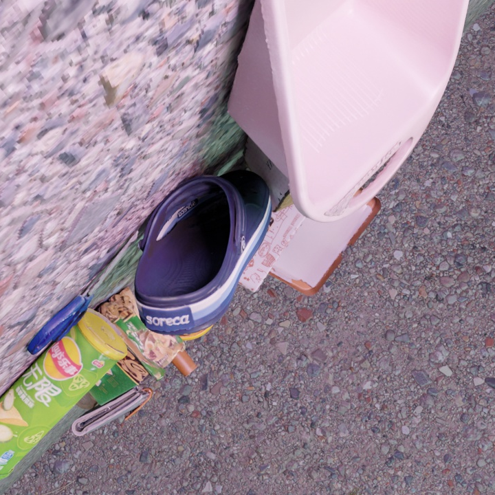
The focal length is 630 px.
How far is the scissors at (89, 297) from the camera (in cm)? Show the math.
Edge pixels: (141, 237), (29, 352)
Real size parallel to the image plane ~ 16.3 cm
Apparent size = sqrt((141 - 29)**2 + (352 - 237)**2) = 161 px
Distance = focal length * real size / apparent size = 630 * 16.3 / 161 = 63.8 cm
